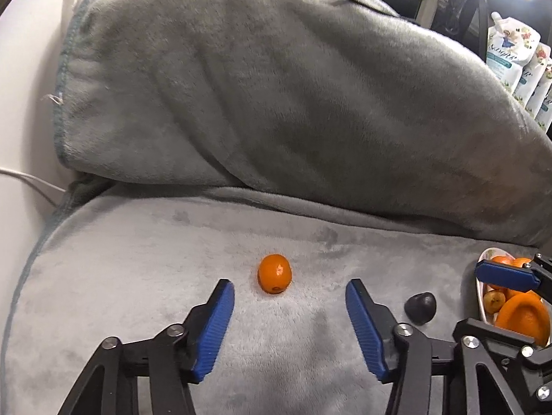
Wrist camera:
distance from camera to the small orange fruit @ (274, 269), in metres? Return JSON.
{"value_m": 0.163}
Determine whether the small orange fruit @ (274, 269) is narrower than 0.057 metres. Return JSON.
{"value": true}
